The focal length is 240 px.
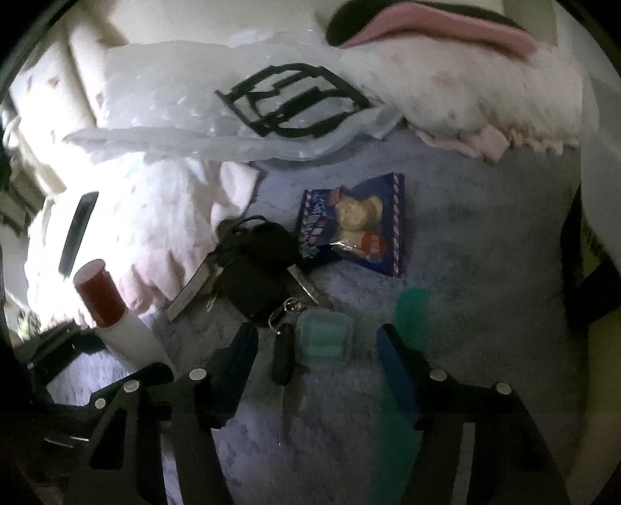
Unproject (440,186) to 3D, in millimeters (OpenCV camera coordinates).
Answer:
(110, -72, 186)

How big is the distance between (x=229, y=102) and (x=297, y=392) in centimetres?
29.2

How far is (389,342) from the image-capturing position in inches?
3.97

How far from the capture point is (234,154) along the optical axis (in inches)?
6.83

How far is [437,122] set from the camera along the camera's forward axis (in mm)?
190

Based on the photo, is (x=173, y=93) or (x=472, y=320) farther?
(x=173, y=93)

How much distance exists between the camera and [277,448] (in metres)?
0.112

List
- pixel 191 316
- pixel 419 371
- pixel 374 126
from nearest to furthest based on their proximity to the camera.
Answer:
pixel 419 371, pixel 191 316, pixel 374 126

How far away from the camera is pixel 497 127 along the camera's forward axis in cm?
17.4

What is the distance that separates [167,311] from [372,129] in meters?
0.275

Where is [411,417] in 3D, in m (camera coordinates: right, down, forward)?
(0.032, 0.051, 0.065)

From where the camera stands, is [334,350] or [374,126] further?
[374,126]

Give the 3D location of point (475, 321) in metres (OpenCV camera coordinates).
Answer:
(0.098, 0.034, 0.123)

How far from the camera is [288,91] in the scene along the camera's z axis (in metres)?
0.257

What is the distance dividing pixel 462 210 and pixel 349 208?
0.096 m

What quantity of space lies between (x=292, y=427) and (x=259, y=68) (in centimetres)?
38.0

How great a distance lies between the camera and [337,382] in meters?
0.128

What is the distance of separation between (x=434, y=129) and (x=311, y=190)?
151mm

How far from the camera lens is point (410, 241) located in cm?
16.4

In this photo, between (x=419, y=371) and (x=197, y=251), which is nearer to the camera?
(x=419, y=371)

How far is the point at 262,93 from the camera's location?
0.245m

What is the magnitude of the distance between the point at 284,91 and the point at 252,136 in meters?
0.114

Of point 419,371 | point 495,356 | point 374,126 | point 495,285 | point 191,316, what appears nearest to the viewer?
point 419,371
